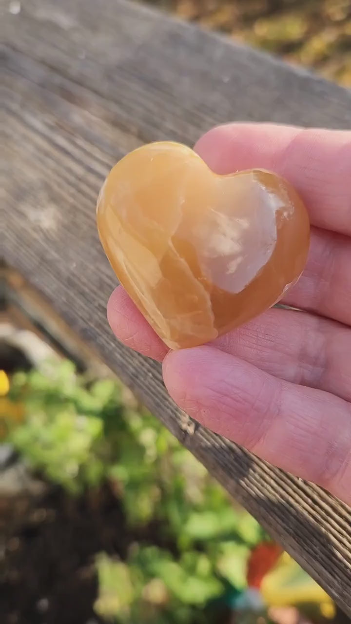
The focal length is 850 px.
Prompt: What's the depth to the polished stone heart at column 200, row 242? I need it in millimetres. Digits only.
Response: 182

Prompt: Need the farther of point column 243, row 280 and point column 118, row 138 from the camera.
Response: point column 118, row 138

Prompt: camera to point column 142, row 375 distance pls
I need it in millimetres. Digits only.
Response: 201

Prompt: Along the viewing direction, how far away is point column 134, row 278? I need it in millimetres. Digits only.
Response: 186

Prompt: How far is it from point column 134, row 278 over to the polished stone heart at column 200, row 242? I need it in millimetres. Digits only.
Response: 17

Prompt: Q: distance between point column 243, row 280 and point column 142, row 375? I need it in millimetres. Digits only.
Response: 35

